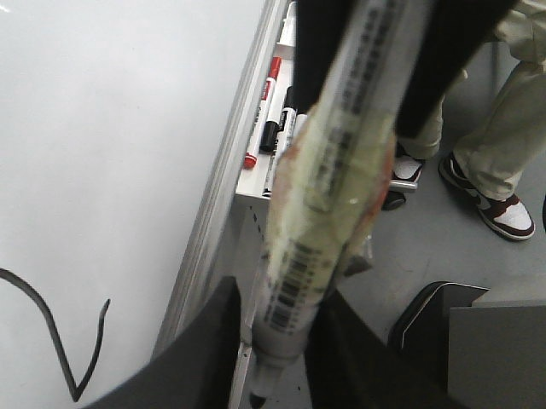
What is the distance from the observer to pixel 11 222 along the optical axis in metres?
0.17

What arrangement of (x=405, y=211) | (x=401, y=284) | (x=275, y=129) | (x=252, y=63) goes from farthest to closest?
(x=405, y=211) > (x=401, y=284) > (x=275, y=129) > (x=252, y=63)

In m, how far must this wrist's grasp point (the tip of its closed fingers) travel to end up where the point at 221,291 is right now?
0.02

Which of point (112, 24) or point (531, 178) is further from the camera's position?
point (531, 178)

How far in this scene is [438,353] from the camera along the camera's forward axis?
811mm

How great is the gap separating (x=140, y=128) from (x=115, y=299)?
0.09 metres

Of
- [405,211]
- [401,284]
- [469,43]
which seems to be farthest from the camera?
[405,211]

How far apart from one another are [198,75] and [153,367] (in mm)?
211

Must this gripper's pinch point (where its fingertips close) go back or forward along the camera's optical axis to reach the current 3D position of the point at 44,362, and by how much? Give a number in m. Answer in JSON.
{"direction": "forward", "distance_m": 0.057}

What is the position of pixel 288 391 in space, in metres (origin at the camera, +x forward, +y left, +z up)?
(0.966, -0.034, -0.465)

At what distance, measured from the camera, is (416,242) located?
3.608 feet

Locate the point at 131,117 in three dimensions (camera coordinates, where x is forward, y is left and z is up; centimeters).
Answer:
(21.6, 7.3, 3.6)

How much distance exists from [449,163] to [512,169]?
0.20 m

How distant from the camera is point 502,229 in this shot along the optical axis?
1057mm

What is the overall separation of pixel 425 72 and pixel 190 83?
0.648 ft

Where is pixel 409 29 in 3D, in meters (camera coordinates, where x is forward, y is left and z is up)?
(0.067, -0.021, 0.025)

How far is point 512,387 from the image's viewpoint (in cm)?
59.4

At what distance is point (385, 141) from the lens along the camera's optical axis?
0.08 meters

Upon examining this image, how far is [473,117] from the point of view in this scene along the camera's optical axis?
1.24 meters

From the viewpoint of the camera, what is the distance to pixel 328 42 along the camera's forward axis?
7.4cm

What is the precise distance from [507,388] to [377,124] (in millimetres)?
686

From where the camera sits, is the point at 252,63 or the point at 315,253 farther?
the point at 252,63

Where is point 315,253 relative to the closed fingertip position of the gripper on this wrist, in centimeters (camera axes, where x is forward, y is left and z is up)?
(-3.1, -0.9, 2.0)

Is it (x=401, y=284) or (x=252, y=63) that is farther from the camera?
(x=401, y=284)

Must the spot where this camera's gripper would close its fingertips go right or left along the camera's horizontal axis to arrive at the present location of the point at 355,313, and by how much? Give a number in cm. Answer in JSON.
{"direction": "right", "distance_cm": 1.8}

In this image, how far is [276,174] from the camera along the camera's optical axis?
9.6 centimetres

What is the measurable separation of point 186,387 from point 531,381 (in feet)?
2.11
